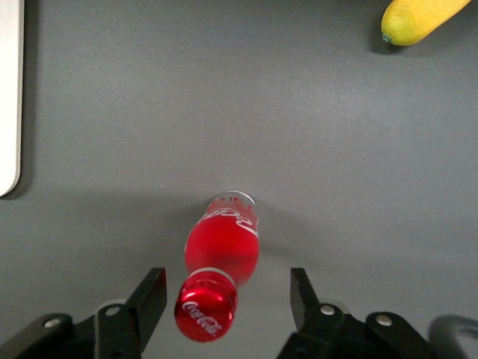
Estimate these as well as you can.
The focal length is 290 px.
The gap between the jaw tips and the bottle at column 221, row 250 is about 1.6 centimeters.
